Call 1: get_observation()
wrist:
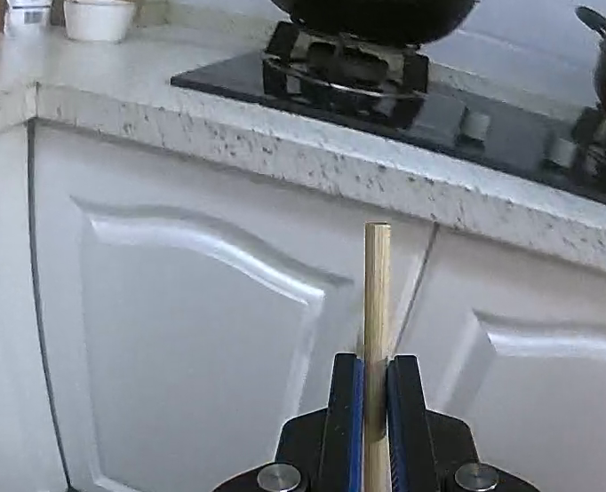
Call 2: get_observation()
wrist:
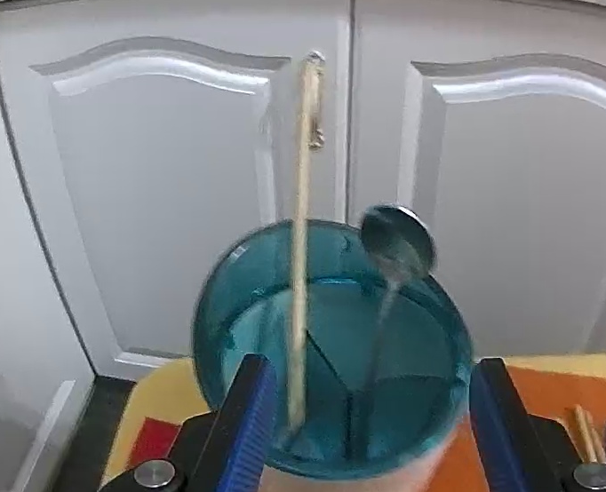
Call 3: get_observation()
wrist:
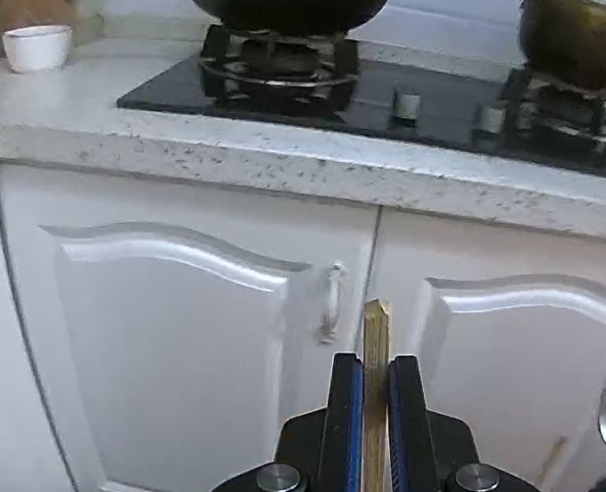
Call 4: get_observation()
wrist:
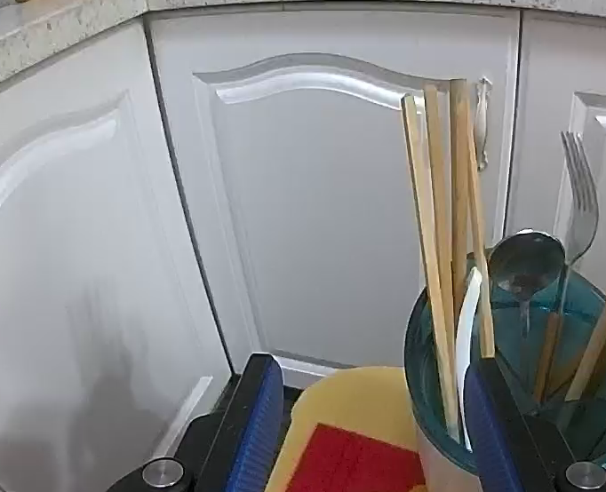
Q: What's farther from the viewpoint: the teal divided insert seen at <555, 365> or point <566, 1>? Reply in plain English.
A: In terms of distance to the camera, between the teal divided insert seen at <555, 365> and point <566, 1> the larger belongs to point <566, 1>.
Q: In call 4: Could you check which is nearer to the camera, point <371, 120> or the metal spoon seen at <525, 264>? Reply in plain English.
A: Out of point <371, 120> and the metal spoon seen at <525, 264>, closest to the camera is the metal spoon seen at <525, 264>.
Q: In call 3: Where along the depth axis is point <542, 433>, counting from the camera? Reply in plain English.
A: Point <542, 433> sits 70.0 cm from the camera.
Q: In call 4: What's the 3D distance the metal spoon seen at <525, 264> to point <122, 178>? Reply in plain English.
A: Between the metal spoon seen at <525, 264> and point <122, 178>, the distance is 53.9 cm.
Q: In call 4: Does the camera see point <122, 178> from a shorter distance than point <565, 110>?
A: No.
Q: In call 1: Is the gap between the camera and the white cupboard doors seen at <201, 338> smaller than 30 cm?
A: No.
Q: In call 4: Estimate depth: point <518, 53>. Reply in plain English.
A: Relative to the camera, point <518, 53> sits at a depth of 50.6 cm.
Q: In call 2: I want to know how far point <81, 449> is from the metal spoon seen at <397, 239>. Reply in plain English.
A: Measured in 3D, the distance from point <81, 449> to the metal spoon seen at <397, 239> is 82.1 cm.
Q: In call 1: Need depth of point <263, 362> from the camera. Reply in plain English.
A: The photo places point <263, 362> at a depth of 61.6 cm.
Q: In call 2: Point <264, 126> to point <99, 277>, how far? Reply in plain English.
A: Going straight from point <264, 126> to point <99, 277> covers 37.4 cm.
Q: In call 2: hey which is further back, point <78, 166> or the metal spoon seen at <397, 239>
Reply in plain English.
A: Given point <78, 166> and the metal spoon seen at <397, 239>, the farther one from the lens is point <78, 166>.
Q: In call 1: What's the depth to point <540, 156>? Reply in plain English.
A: The photo places point <540, 156> at a depth of 57.4 cm.
